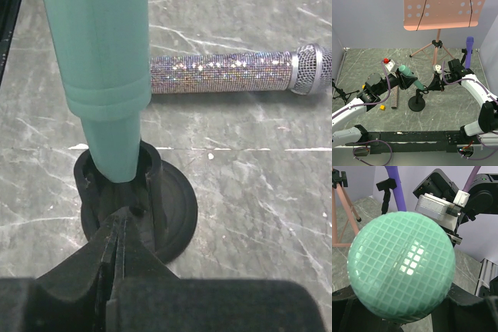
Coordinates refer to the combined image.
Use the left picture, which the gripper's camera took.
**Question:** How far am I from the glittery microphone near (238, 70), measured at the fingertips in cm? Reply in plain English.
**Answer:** 25.9 centimeters, roughly.

